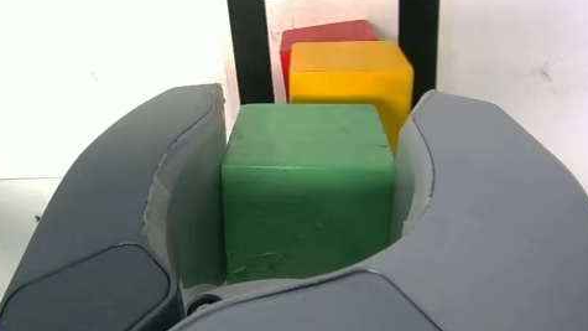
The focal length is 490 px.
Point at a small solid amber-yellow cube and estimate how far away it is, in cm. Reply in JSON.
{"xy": [370, 72], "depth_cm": 15.6}
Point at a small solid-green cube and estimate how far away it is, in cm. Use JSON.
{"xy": [307, 170], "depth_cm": 11.2}
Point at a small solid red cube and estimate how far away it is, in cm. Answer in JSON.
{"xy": [354, 29], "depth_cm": 22.2}
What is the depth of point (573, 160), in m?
0.241
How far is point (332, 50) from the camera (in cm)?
18.0
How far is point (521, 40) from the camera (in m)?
0.221
